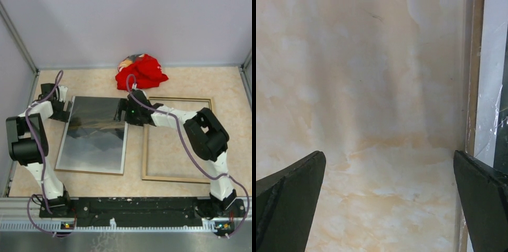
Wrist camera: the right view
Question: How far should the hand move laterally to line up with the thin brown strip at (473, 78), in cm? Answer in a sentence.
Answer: The off-center distance of the thin brown strip at (473, 78) from the gripper centerline is 4.9 centimeters right.

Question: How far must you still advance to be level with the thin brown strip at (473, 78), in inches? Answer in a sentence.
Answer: To be level with the thin brown strip at (473, 78), the gripper must still advance 0.9 inches.

